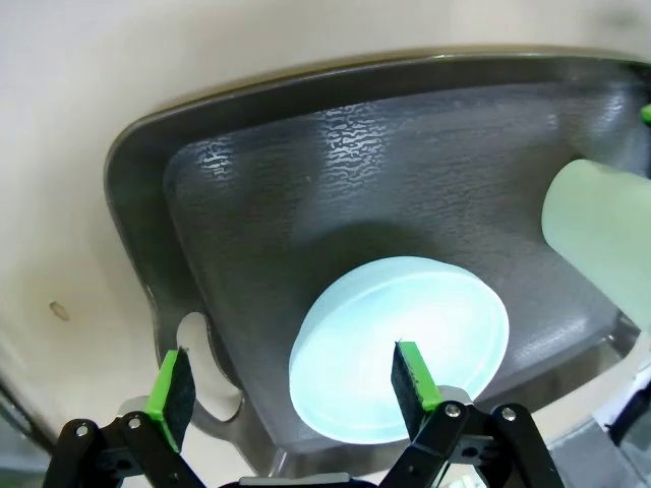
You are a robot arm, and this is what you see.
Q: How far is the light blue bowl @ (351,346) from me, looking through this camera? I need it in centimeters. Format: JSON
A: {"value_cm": 15.6}
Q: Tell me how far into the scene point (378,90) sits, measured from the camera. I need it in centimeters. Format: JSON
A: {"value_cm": 15.8}
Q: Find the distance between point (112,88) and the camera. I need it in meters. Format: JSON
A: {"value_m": 0.145}
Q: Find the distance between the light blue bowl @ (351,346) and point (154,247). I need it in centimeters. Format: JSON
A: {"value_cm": 10.2}
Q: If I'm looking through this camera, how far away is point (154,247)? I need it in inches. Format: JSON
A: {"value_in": 6.4}
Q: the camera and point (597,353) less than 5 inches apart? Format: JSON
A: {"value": false}
